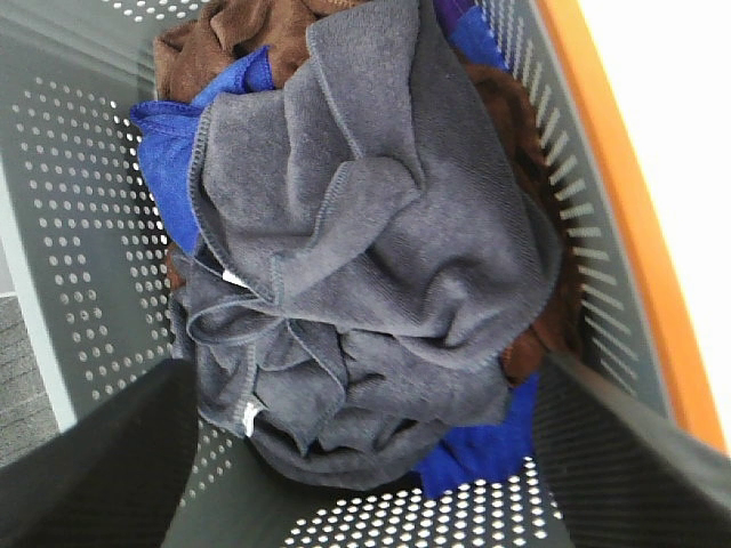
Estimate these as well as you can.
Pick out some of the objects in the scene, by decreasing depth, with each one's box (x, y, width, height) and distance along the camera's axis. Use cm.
- brown cloth: [164, 242, 22, 50], 37.4 cm
- brown cloth: [153, 0, 214, 103], 34.8 cm
- blue cloth: [130, 47, 144, 208], 34.0 cm
- blue cloth: [448, 6, 60, 66], 32.9 cm
- blue cloth: [416, 373, 122, 125], 32.4 cm
- gray plastic basket: [0, 0, 669, 548], 31.6 cm
- brown cloth: [465, 64, 116, 320], 29.4 cm
- gray cloth: [172, 0, 389, 489], 27.5 cm

